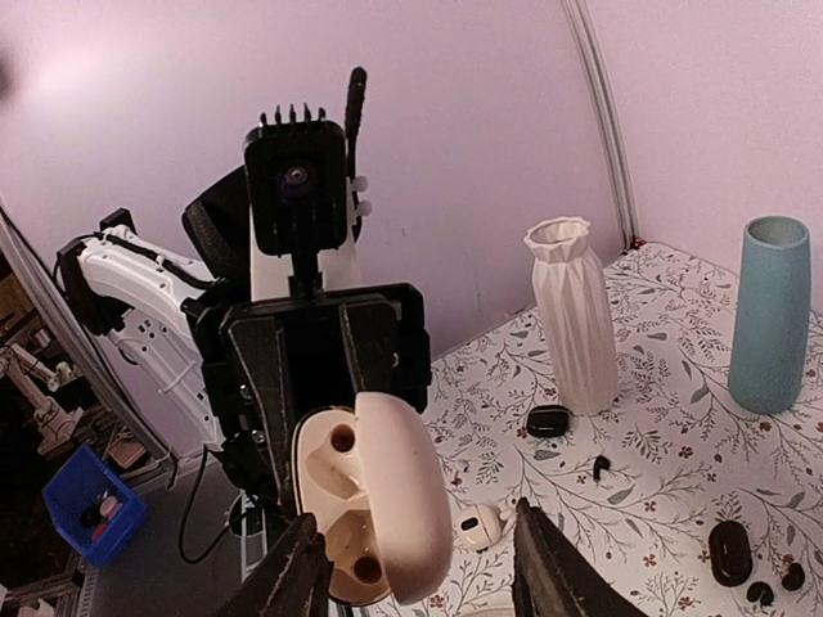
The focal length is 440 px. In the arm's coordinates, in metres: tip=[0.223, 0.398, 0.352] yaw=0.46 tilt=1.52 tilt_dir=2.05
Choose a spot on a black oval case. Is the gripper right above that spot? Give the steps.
Black oval case: pixel (729, 554)
Going straight down, the gripper lands at: (419, 530)
Gap right in the picture ≈ 0.176 m
Gap up in the picture ≈ 0.079 m (measured parallel to the ground, though from here the point appears below the landing spot)
Picture right, in the arm's axes = (cos(yaw), sin(yaw)) = (cos(0.46), sin(0.46)) = (0.896, 0.444)
Picture up, in the arm's axes = (-sin(yaw), cos(yaw)) = (-0.444, 0.896)
Move = gap right × picture right + gap up × picture up = 0.176 × (0.896, 0.444) + 0.079 × (-0.444, 0.896) = (0.123, 0.149) m
Target = tip + move = (0.223, 0.398) + (0.123, 0.149) = (0.346, 0.547) m
Distance to move = √(0.123² + 0.149²) = 0.193 m
Lined up (within 0.02 m)? 0.193 ≥ 0.02, so no
